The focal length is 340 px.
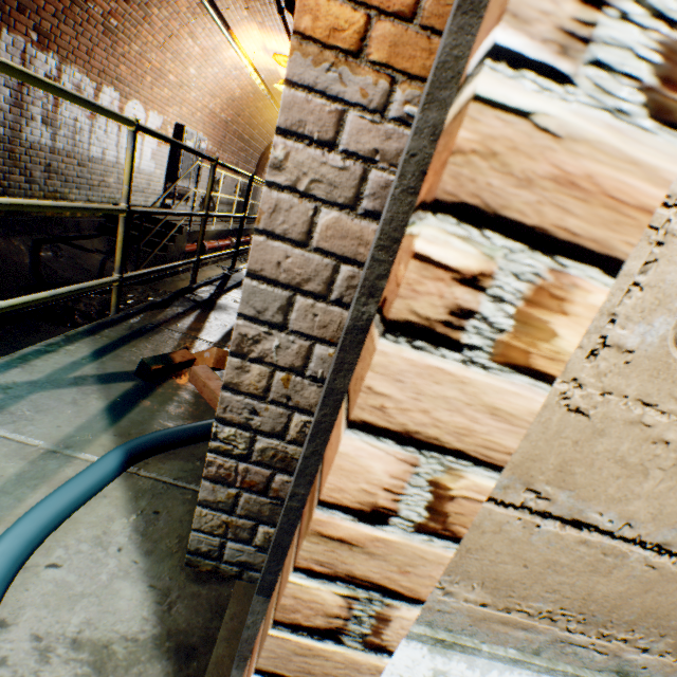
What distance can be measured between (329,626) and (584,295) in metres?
0.52

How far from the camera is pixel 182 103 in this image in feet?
24.9

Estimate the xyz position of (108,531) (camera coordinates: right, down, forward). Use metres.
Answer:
(-0.71, 0.60, 1.05)

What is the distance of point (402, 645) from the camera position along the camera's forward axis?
889 millimetres

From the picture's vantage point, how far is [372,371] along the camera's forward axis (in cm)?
34

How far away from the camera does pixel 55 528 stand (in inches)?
38.9

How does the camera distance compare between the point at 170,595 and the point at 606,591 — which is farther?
the point at 170,595

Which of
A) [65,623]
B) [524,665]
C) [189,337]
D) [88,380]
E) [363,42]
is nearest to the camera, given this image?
[363,42]

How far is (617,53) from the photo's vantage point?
25 centimetres

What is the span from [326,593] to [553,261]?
0.47m

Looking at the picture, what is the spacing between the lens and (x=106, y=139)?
5.98 meters

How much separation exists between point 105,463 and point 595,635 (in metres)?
1.55

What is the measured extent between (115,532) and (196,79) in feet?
30.3

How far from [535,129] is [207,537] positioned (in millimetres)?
1168

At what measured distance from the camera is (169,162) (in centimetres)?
798

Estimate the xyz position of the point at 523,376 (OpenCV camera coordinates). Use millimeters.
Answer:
(182, 37, 333)

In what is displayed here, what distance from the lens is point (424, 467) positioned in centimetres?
37

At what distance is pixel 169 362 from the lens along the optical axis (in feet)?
6.17

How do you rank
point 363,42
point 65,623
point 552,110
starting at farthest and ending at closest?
1. point 65,623
2. point 363,42
3. point 552,110

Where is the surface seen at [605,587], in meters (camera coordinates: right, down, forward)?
(0.66, 0.61, 0.83)

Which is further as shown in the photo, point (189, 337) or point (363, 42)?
point (189, 337)

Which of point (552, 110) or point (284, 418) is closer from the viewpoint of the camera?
point (552, 110)

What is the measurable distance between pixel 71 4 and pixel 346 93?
6513 millimetres
